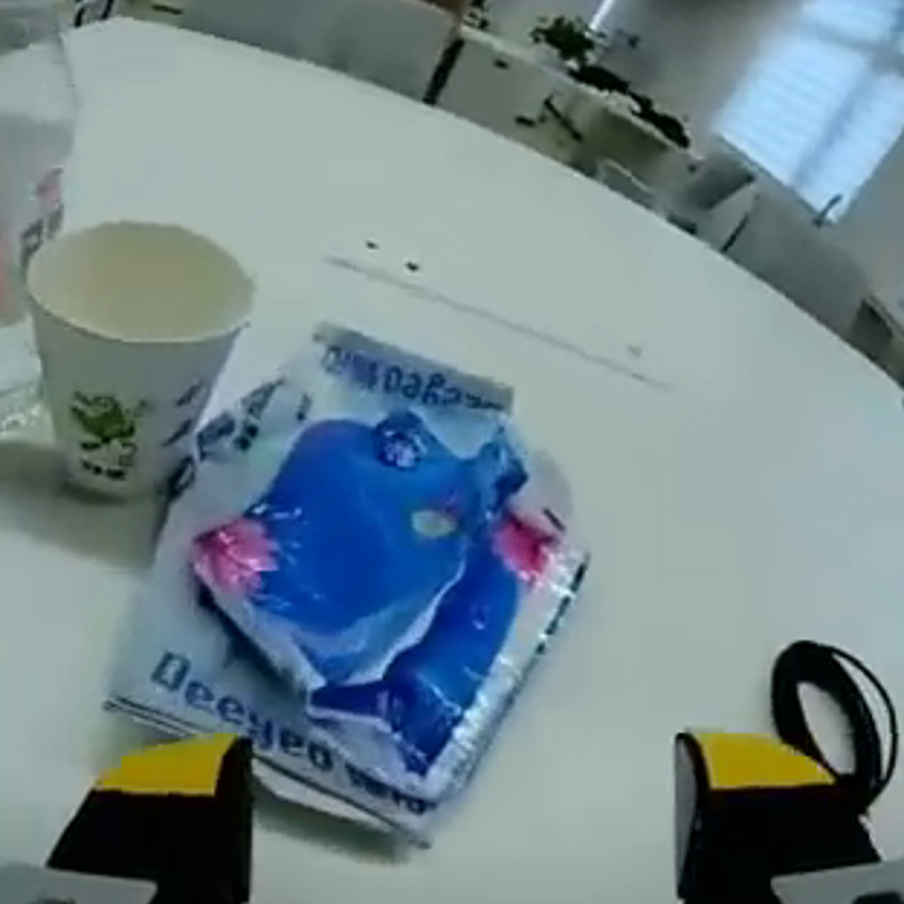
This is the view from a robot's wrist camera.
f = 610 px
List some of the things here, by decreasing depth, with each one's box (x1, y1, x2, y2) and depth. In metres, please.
- green potted plant: [530, 14, 600, 70], 2.830 m
- blue plastic package: [110, 327, 588, 840], 0.198 m
- white paper cup: [26, 223, 255, 498], 0.187 m

